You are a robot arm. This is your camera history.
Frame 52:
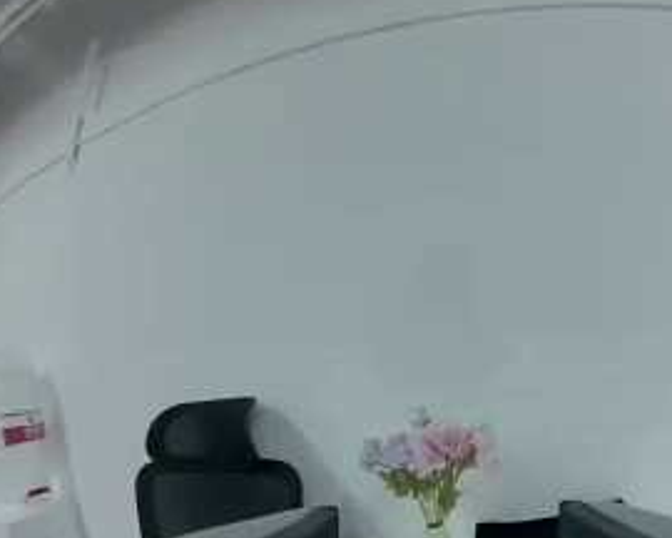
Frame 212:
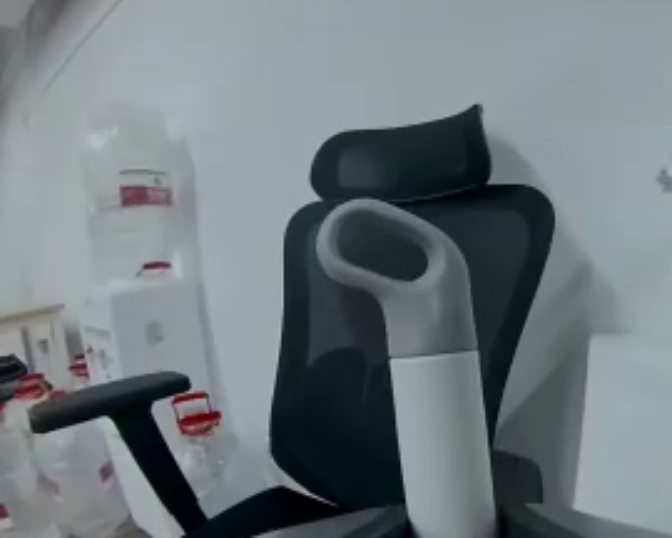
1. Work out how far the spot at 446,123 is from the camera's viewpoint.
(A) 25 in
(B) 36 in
A
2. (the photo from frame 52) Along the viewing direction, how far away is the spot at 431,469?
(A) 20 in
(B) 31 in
A
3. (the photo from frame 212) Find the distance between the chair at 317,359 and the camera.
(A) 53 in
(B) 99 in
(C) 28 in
C
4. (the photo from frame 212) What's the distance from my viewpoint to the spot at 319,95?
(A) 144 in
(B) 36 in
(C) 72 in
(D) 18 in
B
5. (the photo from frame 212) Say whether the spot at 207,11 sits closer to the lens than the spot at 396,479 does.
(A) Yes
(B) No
B
